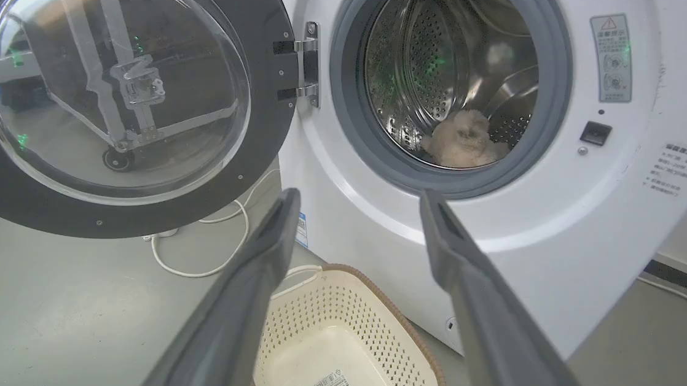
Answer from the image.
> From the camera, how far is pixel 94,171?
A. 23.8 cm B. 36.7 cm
B
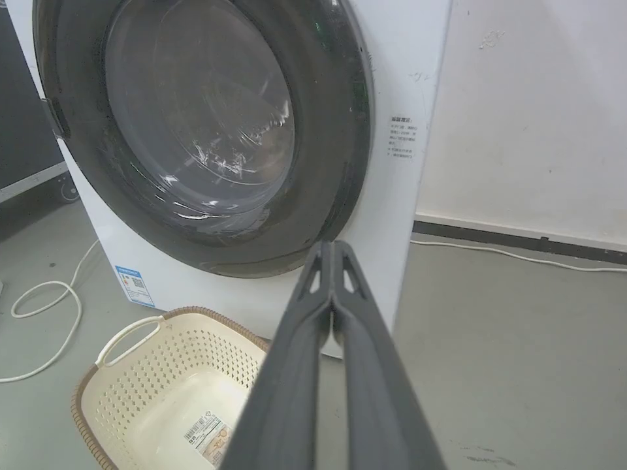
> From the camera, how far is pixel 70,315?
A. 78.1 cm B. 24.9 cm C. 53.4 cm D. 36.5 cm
A
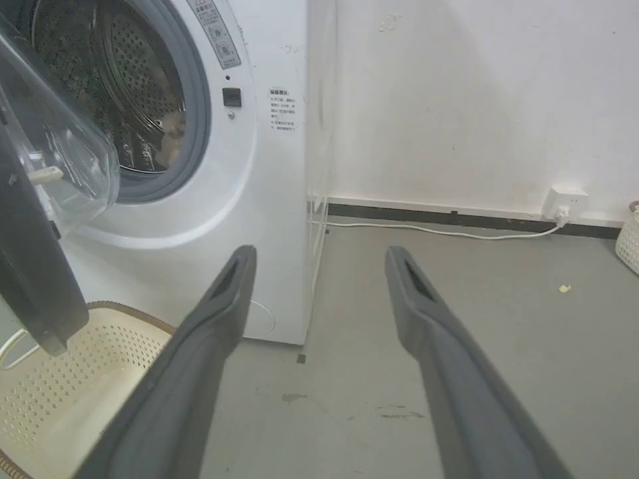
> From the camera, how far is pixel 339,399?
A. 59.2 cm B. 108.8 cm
A
